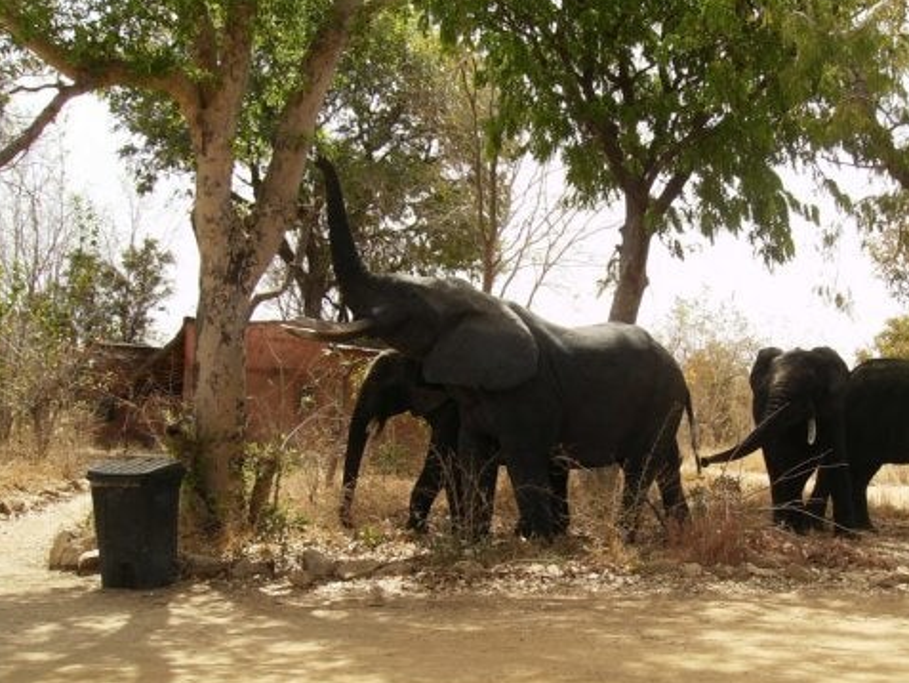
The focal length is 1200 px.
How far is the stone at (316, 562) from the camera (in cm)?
974.2
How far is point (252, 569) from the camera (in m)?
9.820
